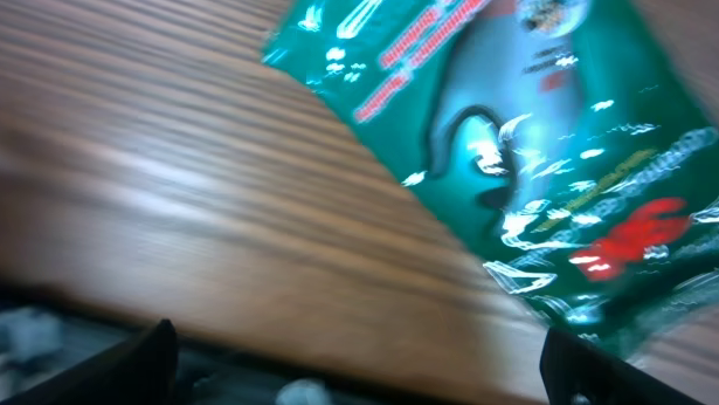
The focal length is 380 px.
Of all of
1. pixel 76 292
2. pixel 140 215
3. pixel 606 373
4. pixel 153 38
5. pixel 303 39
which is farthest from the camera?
pixel 76 292

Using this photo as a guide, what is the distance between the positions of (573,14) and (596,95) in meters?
0.040

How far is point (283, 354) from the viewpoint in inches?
11.30

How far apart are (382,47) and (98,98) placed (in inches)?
6.66

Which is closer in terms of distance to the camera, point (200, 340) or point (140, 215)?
point (140, 215)

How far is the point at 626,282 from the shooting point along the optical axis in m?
0.219

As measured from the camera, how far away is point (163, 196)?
242 mm

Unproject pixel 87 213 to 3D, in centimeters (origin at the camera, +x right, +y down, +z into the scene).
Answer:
(-18.3, 0.7, 25.2)

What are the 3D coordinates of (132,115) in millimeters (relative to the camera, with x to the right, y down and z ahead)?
(-134, -52, 223)

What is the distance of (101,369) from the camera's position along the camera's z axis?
0.069 metres

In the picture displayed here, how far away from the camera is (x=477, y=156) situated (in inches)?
7.83

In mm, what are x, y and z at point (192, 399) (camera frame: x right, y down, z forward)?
(-135, 159, 302)

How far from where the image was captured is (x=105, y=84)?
0.217m

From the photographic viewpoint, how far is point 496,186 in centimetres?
20.4

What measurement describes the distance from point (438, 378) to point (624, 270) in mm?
148

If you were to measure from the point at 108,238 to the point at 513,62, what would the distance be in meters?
0.274

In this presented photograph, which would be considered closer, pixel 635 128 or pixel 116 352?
pixel 116 352

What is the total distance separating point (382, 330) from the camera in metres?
0.270

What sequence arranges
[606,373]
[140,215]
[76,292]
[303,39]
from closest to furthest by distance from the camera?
[606,373] < [303,39] < [140,215] < [76,292]

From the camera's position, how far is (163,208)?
24.6 centimetres

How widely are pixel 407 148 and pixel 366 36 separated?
58 millimetres

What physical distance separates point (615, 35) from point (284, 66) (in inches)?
6.30
